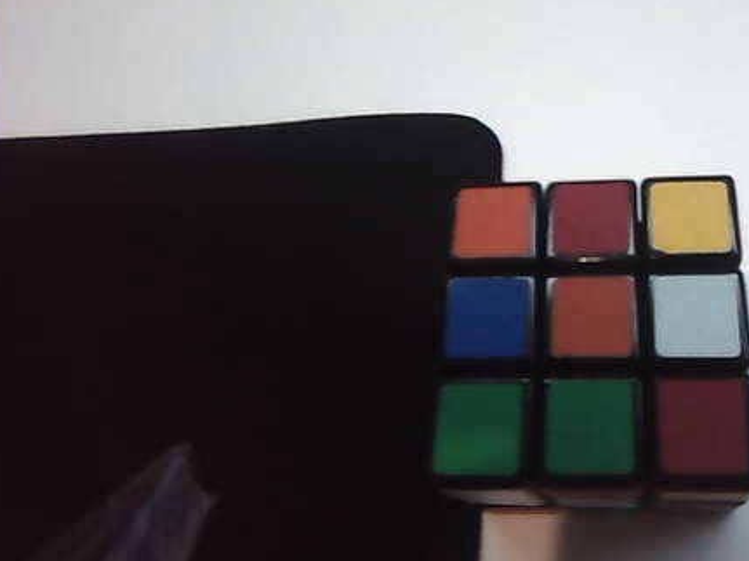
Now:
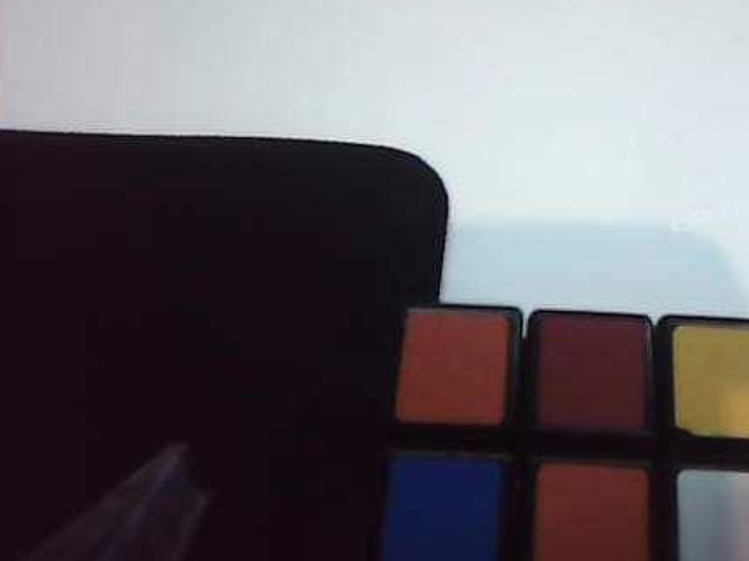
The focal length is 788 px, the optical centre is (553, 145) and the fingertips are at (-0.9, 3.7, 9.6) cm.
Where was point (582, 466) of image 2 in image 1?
[586, 278]
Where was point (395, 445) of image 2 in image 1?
[450, 276]
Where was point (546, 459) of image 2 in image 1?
[560, 275]
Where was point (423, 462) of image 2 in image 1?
[473, 282]
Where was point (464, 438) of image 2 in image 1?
[500, 268]
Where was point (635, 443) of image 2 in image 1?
[625, 262]
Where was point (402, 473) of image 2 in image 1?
[457, 290]
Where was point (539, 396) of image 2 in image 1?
[554, 236]
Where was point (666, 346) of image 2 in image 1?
[646, 198]
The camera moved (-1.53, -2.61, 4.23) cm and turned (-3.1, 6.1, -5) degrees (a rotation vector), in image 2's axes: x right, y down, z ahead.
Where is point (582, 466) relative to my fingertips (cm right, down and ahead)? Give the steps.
Same point in image 1: (586, 278)
Lens distortion: small
Corrected for the turn = (586, 278) rotated by (3.1, -6.1, 5) degrees = (492, 233)
Disparity in y = 233 - 466 = -233 px
Pixels from centre = 233 - 145 = 88 px
Depth = (focal length * move down - pixels from centre * move ahead) / disparity = (788 * (-2.61) - 88 * 4.23) / (-233) = (-2056.68 - 372.24) / (-233) = -2428.92 / (-233) = 10.4 cm
Right of the camera = (x - centre x) * depth / focal length = (582 - 553) * 10.4 / 788 = 0.4 cm
Down from the camera = (y - centre y) * depth / focal length = (466 - 145) * 10.4 / 788 = 4.2 cm
Offset = (right, down, depth) - fingertips = (0.4, 4.2, 10.4) - (-0.9, 3.7, 9.6) = (1.3, 0.5, 0.8) cm
Is that point where the fingertips would close? yes
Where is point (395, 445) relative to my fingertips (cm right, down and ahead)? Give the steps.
Same point in image 1: (450, 276)
Lens distortion: small
Corrected for the turn = (450, 276) rotated by (3.1, -6.1, 5) degrees = (355, 222)
Disparity in y = 222 - 445 = -223 px
Pixels from centre = 222 - 145 = 77 px
Depth = (focal length * move down - pixels from centre * move ahead) / disparity = (788 * (-2.61) - 77 * 4.23) / (-223) = (-2056.68 - 325.71) / (-223) = -2382.39 / (-223) = 10.7 cm
Right of the camera = (x - centre x) * depth / focal length = (395 - 553) * 10.7 / 788 = -2.1 cm
Down from the camera = (y - centre y) * depth / focal length = (445 - 145) * 10.7 / 788 = 4.1 cm
Offset = (right, down, depth) - fingertips = (-2.1, 4.1, 10.7) - (-0.9, 3.7, 9.6) = (-1.2, 0.4, 1.1) cm
Is that point where the fingertips would close? maybe
